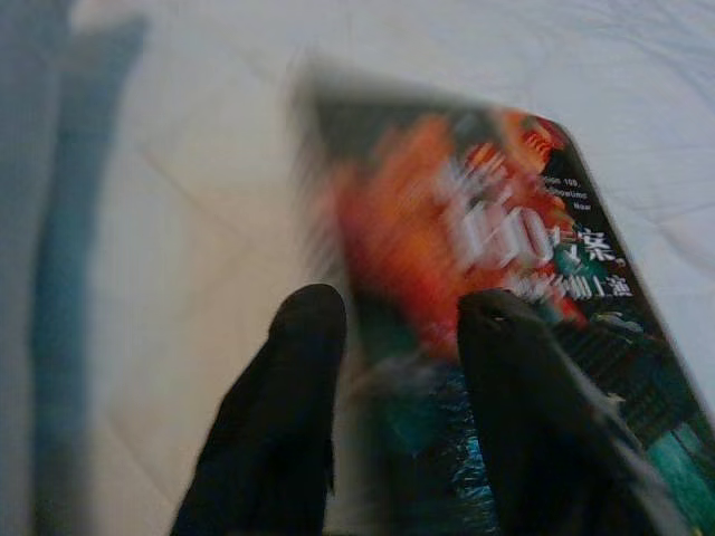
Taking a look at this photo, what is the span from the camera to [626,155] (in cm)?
22.3

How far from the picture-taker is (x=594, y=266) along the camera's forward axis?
0.170 metres

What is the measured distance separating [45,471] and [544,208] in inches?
8.11

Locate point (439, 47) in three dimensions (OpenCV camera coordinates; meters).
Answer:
(0.044, -0.131, 0.266)

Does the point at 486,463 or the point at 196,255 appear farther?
the point at 196,255

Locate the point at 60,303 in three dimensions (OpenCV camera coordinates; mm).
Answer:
(-124, 13, 186)

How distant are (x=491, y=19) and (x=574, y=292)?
0.663ft

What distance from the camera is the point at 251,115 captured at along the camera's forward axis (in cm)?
23.7

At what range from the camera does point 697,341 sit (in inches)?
6.76

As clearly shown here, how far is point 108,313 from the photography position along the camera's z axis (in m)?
0.185

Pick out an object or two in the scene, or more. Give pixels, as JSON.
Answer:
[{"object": "cover", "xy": [480, 245]}]

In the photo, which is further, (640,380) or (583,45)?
(583,45)

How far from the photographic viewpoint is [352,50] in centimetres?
26.3

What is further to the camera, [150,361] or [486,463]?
[150,361]

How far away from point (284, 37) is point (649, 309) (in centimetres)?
24.0

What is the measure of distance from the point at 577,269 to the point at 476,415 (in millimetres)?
100

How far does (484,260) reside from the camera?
0.508 feet

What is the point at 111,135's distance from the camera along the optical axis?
0.232 metres
